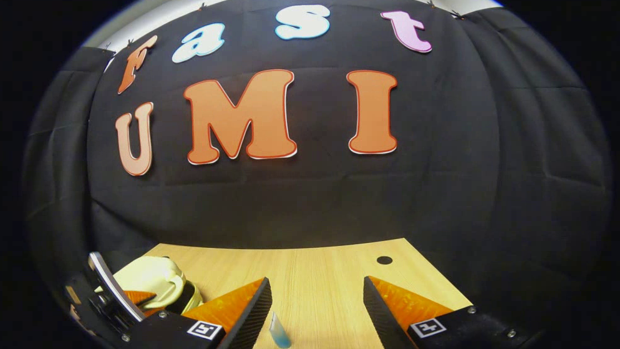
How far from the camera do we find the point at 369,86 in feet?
1.738

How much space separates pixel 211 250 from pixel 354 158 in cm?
63.3

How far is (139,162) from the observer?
554mm

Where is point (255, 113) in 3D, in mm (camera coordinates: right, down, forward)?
(-148, -196, 536)

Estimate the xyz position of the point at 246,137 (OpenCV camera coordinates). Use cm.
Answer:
(-17.5, -12.2, 55.4)

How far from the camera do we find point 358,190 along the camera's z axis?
615 mm

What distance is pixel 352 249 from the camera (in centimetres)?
66.6

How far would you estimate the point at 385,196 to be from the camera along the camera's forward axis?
0.625 meters

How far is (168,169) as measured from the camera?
569 millimetres

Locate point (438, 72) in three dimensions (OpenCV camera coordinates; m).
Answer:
(0.421, -0.413, 0.512)

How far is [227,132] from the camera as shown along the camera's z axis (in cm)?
54.6

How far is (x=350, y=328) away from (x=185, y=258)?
624mm

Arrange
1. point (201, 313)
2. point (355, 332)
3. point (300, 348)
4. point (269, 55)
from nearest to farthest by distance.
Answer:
point (201, 313) → point (300, 348) → point (355, 332) → point (269, 55)

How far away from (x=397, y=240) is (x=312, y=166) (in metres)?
0.442

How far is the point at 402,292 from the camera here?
0.328 ft

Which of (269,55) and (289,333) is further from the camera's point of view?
(269,55)

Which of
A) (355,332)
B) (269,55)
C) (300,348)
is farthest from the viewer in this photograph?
(269,55)

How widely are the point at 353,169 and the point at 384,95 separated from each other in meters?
0.271

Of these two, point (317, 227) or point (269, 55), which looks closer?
point (269, 55)

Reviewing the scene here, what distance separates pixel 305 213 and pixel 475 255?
712mm

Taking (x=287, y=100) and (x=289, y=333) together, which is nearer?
(x=289, y=333)

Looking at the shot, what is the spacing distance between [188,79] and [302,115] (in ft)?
1.299

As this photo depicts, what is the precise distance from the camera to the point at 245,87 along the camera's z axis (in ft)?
1.698
